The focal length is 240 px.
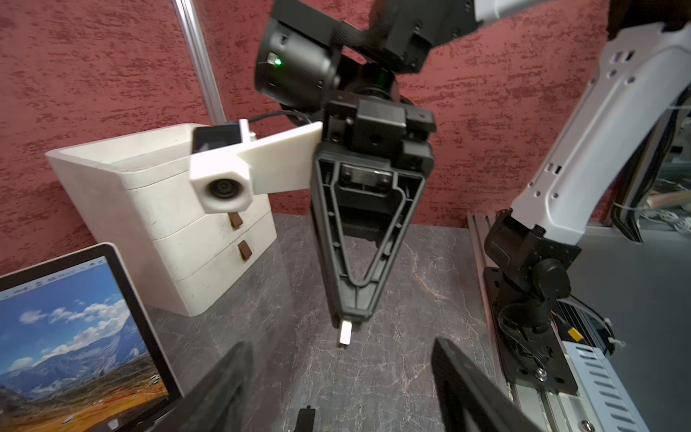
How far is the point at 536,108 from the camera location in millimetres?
505

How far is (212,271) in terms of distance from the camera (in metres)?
0.457

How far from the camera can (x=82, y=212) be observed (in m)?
0.400

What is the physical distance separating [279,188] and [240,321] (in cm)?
32.6

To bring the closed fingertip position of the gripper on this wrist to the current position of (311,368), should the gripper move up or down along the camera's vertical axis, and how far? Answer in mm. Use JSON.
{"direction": "down", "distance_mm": 149}

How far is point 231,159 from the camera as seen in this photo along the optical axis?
0.507ft

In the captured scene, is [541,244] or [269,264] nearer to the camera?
[541,244]

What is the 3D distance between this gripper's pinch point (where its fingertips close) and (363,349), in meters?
0.290

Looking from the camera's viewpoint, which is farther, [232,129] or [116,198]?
[116,198]

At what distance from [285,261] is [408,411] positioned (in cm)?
36.1

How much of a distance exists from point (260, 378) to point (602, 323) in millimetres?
485

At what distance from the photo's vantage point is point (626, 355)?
0.999 feet

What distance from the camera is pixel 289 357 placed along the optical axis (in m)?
0.353

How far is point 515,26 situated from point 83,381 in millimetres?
816

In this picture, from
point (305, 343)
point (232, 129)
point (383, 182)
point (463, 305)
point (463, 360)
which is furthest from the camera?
point (463, 305)

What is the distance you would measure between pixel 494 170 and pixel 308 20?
555mm

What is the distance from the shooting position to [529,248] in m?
0.274

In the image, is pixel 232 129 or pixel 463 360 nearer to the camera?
pixel 463 360

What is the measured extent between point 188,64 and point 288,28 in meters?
0.690

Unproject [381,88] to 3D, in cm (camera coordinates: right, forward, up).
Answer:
(3.1, 19.4, 9.5)

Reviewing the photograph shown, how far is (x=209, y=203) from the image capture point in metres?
0.163

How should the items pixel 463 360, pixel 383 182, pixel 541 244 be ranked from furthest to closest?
pixel 541 244
pixel 383 182
pixel 463 360

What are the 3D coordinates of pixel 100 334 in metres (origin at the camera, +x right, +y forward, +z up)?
(-0.267, 0.266, -0.124)

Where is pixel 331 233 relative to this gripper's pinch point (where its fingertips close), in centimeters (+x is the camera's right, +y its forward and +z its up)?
(-0.6, 3.4, 4.1)

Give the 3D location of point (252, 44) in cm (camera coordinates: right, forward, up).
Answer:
(-24.0, 64.5, 42.4)

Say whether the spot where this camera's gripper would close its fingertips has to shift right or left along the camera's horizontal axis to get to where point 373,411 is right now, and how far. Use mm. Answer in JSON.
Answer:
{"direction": "right", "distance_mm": 36}

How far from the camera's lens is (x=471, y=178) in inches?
23.74
